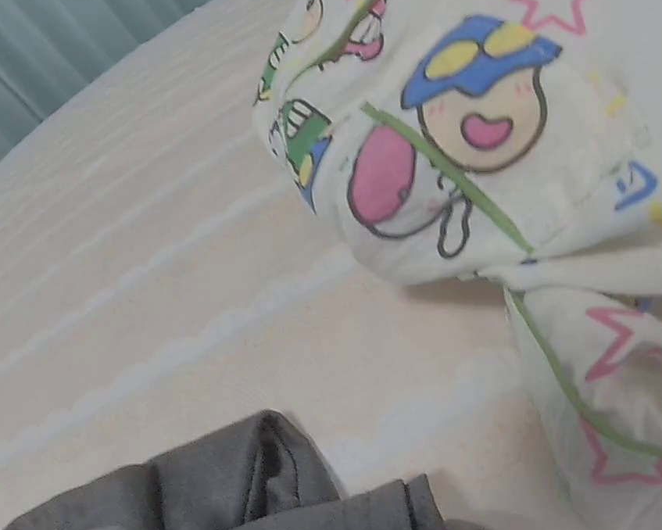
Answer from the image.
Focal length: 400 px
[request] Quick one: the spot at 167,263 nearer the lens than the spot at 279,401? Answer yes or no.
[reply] No.
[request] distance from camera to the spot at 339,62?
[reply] 15.2 centimetres.
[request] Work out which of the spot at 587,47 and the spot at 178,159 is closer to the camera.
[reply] The spot at 587,47 is closest.
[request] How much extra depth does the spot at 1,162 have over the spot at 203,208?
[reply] About 64.6 centimetres further away.
